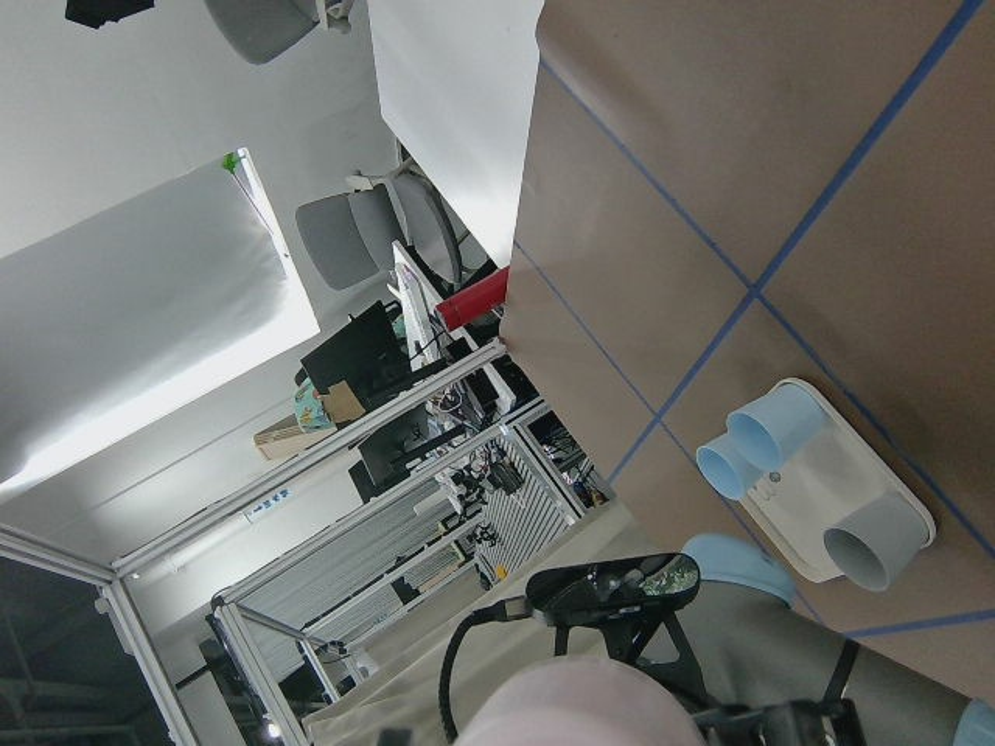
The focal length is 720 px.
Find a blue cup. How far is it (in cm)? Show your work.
Location: (771, 428)
Opposite edges: (741, 454), (804, 391)
Apparent span = √((804 - 741)² + (454 - 391)²) = 89 px
Actual span ≈ 9.7 cm
Depth = focal length × actual span / apparent span = 720 × 9.7 / 89 = 78.5 cm
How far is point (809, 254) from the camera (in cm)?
68.3
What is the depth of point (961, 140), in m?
0.50
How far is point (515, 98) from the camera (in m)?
1.22
